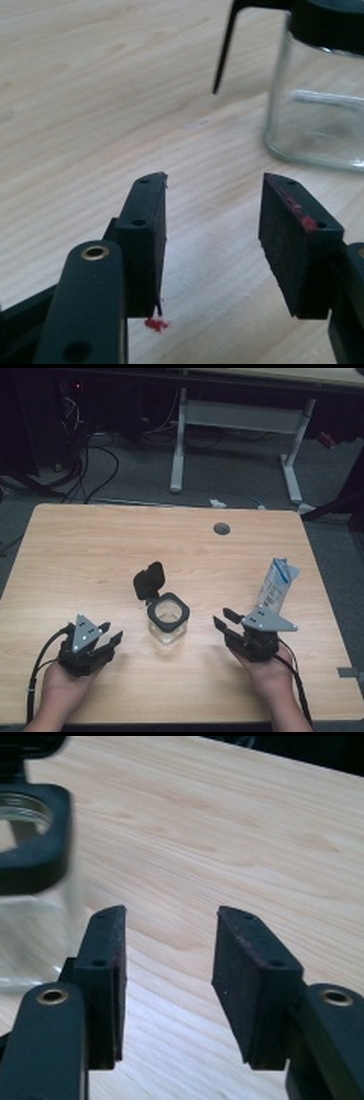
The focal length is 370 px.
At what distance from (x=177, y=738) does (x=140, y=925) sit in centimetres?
36.3

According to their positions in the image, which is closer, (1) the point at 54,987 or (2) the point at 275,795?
(1) the point at 54,987

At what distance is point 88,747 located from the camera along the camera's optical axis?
45.9 cm

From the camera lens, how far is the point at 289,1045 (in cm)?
7.9

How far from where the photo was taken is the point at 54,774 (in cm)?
39.2

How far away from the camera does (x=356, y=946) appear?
0.23 metres

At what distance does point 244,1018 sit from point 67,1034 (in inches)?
1.70

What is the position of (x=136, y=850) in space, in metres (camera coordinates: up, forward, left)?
(0.053, 0.293, 0.036)

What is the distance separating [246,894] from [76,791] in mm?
210

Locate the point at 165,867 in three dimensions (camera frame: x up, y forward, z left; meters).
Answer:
(0.037, 0.279, 0.013)

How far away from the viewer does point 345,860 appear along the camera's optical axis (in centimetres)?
30.5

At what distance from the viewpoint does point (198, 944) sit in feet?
0.73

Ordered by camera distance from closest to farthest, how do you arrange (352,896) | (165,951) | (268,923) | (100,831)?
1. (165,951)
2. (268,923)
3. (352,896)
4. (100,831)

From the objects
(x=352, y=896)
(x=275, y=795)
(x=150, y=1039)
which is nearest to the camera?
(x=150, y=1039)

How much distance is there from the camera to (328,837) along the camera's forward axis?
1.080ft

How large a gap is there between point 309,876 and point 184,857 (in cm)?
9.3

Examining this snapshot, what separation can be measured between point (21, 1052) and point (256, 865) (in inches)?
10.11

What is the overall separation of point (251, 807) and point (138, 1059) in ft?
0.90

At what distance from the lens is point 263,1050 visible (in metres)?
0.08

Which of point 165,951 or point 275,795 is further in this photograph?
point 275,795

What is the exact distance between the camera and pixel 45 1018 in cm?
6.2

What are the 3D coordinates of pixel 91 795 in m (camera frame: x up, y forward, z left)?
(0.121, 0.361, 0.089)

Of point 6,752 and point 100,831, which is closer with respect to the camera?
point 6,752
